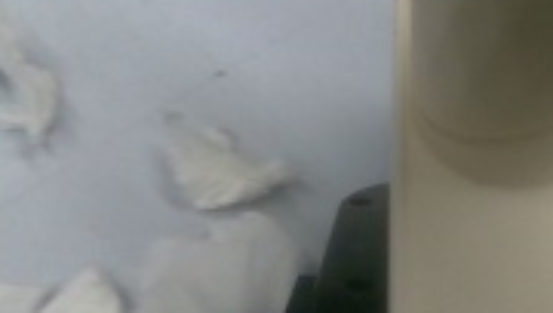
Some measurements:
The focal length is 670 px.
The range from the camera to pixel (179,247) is 15.8cm.
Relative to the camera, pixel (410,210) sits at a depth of 8.4cm.
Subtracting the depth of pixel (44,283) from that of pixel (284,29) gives 5.0cm.
